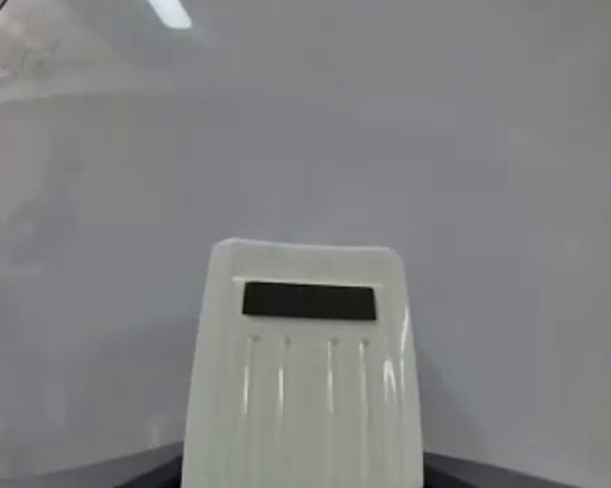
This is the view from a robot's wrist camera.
how about pixel [418, 309], is it farther than 41 millimetres from the camera
1) Yes
2) No
1
how about the eraser seen at [299, 413], is it farther than 50 millimetres from the camera
1) No
2) Yes
2
how about pixel [137, 216], is it farther than 300 millimetres from the camera
1) Yes
2) No
2
how about pixel [167, 305], is it farther than 80 millimetres from the camera
1) Yes
2) No
1
how about pixel [509, 364], is it farther than 200 millimetres from the camera
1) No
2) Yes
1
how about pixel [404, 309], is it farther than 200 millimetres from the camera
1) No
2) Yes
1
depth of pixel [129, 62]
1) 171 millimetres
2) 696 millimetres
3) 1405 millimetres
4) 345 millimetres
1
Guess how far pixel [84, 303] is from the lens.
1) 67 millimetres
2) 135 millimetres
2
